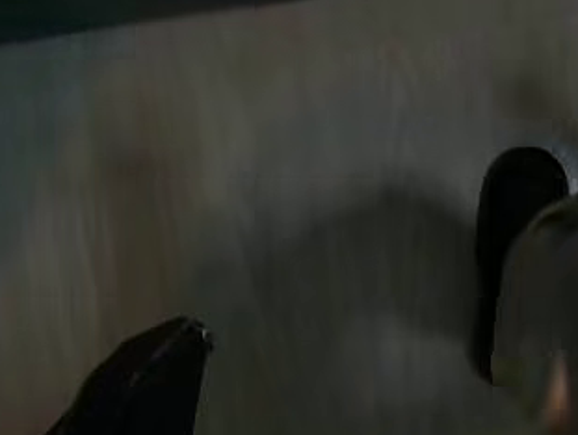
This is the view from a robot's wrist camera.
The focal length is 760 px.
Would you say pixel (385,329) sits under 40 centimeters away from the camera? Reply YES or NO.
NO
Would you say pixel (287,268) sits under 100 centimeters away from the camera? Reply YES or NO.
YES
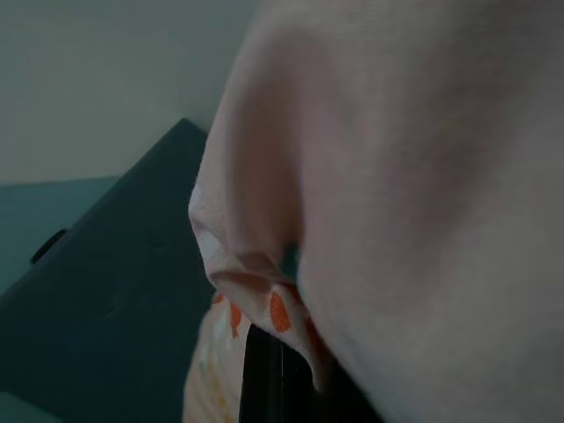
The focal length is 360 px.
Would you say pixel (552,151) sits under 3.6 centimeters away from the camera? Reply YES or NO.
NO
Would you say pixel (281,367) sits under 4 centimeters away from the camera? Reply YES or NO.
NO
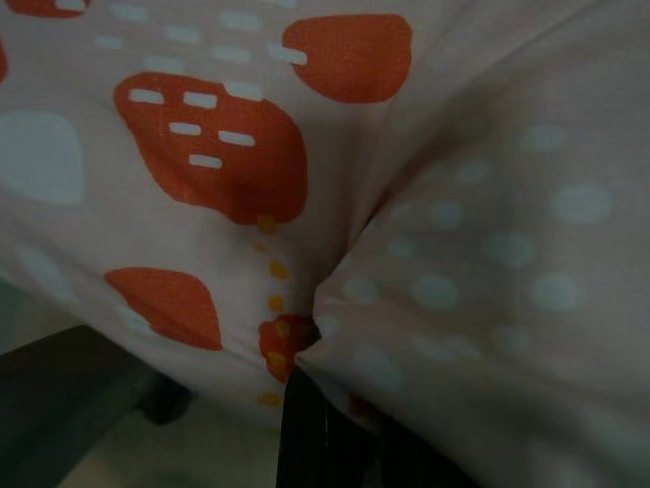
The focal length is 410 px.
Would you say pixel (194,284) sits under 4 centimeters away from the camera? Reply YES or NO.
NO
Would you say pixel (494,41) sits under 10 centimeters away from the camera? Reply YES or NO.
YES
